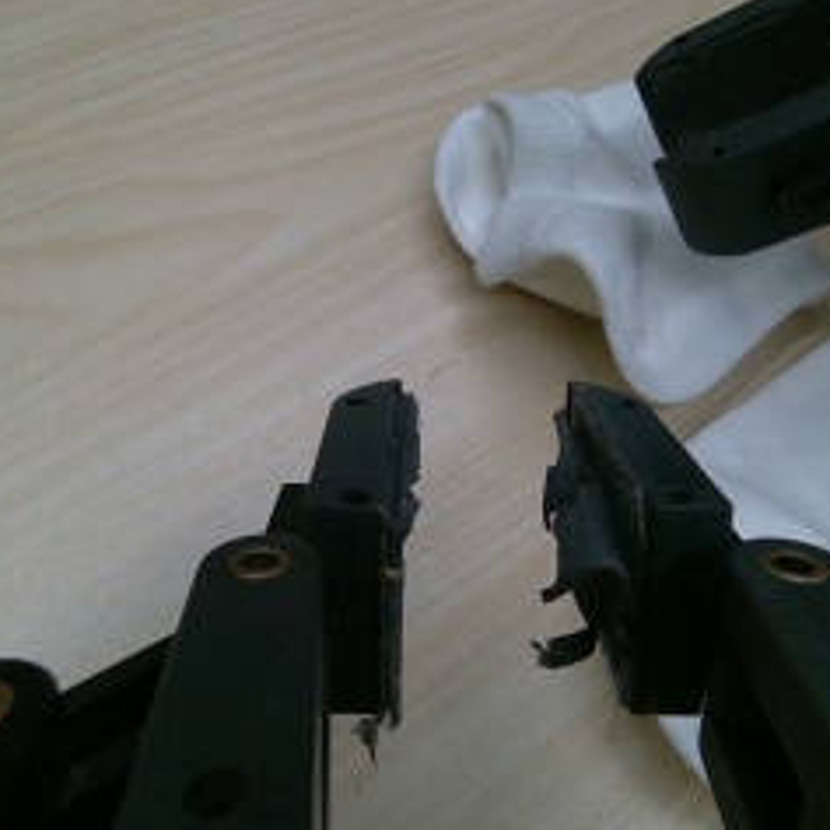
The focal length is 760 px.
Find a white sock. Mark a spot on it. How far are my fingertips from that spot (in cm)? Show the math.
Where the fingertips would meet: at (485, 460), depth ≈ 11.4 cm
White sock: at (558, 211), depth ≈ 17.6 cm
Forward = object depth - fingertip depth = 17.6 - 11.4 = 6.2 cm
Right of the fingertips ≈ 2.2 cm
Down from the fingertips ≈ -5.3 cm
Straight-line distance = √(forward² + right² + down²) = √(6.2² + 2.2² + (-5.3)²) = 8.4 cm
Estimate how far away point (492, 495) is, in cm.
15.8
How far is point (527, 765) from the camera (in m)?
0.131
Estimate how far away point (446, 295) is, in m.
0.184
